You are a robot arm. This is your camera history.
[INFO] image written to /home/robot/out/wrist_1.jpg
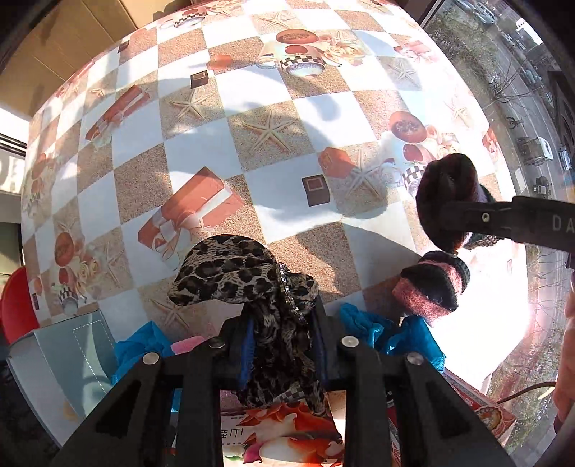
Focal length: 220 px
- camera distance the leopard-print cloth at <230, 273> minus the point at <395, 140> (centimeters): -9.0
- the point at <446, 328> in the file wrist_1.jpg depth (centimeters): 18.4
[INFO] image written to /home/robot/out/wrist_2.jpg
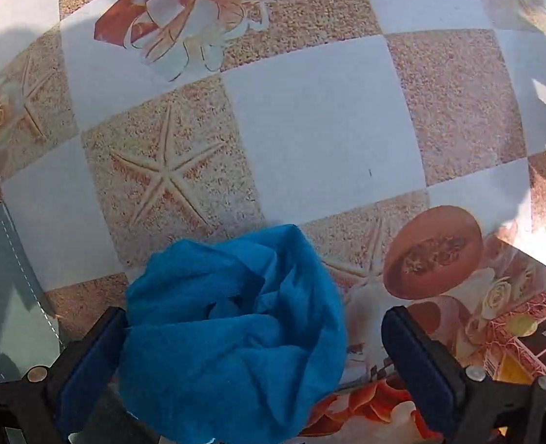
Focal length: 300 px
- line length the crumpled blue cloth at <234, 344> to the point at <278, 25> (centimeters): 10.5
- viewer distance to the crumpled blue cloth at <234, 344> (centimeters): 8.6
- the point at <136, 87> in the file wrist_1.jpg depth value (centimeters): 17.0
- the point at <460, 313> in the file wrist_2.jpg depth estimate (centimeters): 11.1
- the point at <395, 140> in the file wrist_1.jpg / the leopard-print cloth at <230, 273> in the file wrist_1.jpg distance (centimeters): 20.1
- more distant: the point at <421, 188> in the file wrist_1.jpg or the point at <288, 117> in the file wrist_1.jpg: point at <288, 117> in the file wrist_1.jpg
